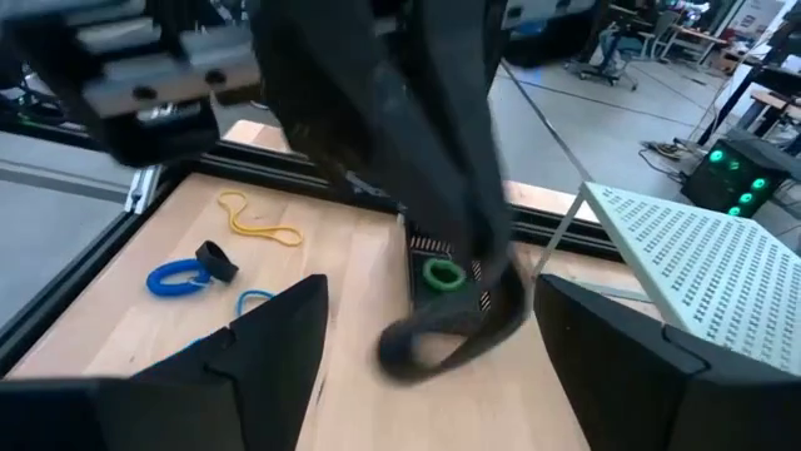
In the camera image, with column numbers increasing leftward, does the blue loop clip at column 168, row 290 have a larger or smaller column number than the gripper? Format: JSON
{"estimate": "larger"}
In a left-right flipped copy of this image, is the gripper to the left or right of the blue loop clip? Format: JSON
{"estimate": "left"}
